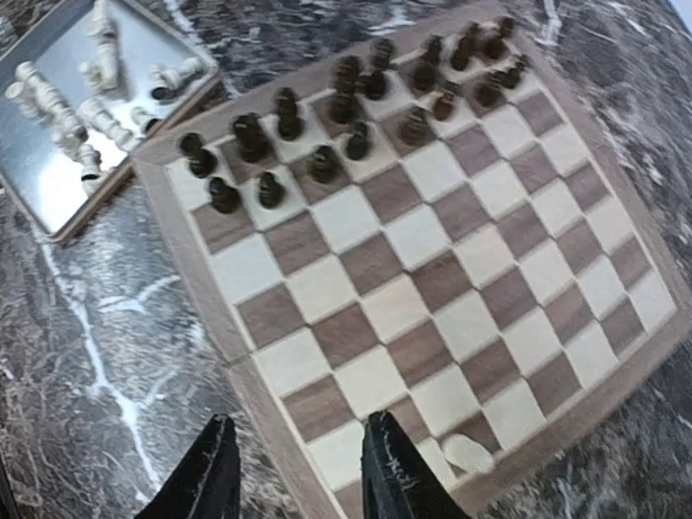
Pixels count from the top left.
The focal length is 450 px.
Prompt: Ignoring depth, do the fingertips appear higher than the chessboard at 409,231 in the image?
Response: Nope

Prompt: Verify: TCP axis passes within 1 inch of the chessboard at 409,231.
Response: Nope

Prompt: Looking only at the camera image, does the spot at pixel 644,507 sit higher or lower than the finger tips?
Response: Lower

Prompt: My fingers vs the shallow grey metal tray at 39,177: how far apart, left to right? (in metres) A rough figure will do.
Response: 0.19 metres to the left

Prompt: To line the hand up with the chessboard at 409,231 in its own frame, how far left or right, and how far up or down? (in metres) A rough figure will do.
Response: 0.06 metres to the right, then 0.03 metres down

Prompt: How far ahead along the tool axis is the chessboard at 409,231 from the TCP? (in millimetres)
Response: Around 155 millimetres

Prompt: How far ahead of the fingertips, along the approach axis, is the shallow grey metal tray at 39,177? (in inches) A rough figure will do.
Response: Around 8 inches

